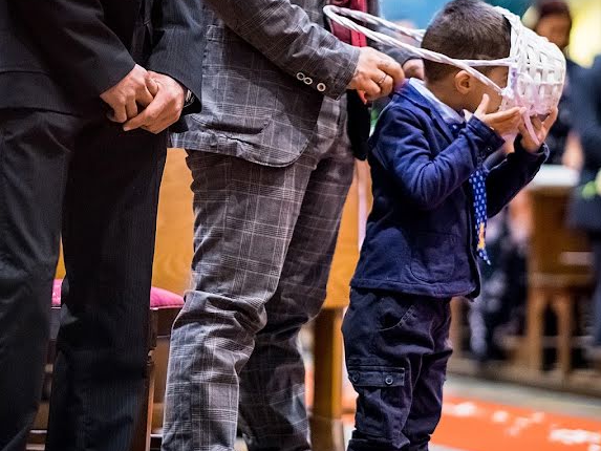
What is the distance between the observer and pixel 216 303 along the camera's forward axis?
16.3ft

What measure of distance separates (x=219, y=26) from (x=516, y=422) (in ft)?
18.4

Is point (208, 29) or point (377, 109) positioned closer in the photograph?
point (208, 29)

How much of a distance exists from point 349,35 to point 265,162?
1.86 ft

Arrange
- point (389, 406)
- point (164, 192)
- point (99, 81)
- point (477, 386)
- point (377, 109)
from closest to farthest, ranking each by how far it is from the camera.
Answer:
point (99, 81), point (389, 406), point (164, 192), point (377, 109), point (477, 386)

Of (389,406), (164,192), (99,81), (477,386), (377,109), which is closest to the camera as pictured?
(99,81)

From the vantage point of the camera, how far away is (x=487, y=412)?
11187 mm

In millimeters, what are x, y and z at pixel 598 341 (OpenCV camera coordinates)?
(1411, 549, 12773)

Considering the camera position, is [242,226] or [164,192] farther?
[164,192]

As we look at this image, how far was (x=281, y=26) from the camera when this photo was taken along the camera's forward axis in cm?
495

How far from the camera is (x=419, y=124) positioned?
202 inches

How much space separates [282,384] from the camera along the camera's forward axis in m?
5.60

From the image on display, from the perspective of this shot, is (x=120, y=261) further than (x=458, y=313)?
No

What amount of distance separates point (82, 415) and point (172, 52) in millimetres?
603

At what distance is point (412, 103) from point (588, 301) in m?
9.18

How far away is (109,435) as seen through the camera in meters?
4.23

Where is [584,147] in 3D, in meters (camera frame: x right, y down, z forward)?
(1.32, -0.36, 12.56)

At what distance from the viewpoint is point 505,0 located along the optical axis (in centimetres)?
2711

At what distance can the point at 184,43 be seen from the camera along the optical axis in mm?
4378

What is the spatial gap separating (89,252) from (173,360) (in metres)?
0.81

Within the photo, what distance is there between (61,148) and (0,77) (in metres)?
0.14

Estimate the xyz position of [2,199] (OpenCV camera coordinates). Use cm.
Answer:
(-43, -4, 392)

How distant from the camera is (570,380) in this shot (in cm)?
1329
